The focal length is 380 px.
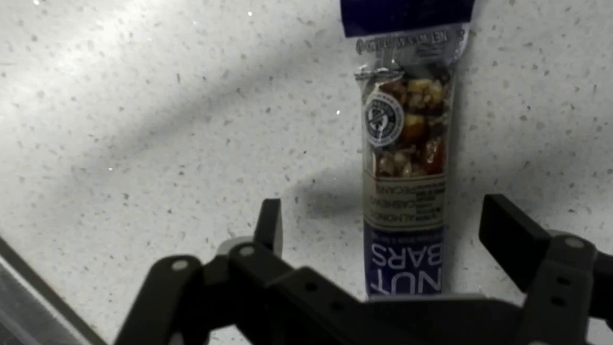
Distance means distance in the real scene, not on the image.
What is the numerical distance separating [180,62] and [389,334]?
0.131 m

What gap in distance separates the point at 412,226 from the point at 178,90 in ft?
0.368

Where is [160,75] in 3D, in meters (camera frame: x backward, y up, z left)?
(-0.160, 0.040, 0.061)

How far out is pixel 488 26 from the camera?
14.3 cm

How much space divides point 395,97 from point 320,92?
0.033 meters

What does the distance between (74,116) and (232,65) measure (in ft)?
0.248

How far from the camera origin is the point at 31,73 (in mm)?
164

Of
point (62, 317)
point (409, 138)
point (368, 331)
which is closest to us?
point (368, 331)

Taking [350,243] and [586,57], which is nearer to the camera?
[586,57]

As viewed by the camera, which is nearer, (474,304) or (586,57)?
(474,304)

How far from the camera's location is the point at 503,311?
0.088 meters

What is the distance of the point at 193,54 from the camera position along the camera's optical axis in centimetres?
15.6

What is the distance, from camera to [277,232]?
13.7cm

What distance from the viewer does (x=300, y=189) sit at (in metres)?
0.175

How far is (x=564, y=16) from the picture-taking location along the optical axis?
14.0 cm

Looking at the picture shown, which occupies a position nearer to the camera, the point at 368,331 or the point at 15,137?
the point at 368,331

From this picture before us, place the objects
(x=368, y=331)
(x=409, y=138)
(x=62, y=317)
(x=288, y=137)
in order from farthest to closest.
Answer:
1. (x=62, y=317)
2. (x=288, y=137)
3. (x=409, y=138)
4. (x=368, y=331)

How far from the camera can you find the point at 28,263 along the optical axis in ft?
0.666

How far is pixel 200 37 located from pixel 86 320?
169mm

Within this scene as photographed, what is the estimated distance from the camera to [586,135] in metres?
0.156

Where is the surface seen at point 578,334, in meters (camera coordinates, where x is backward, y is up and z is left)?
(-0.072, -0.031, -0.051)

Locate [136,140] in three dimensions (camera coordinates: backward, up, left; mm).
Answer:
(-172, 14, 76)

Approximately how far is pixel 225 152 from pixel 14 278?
5.51 inches
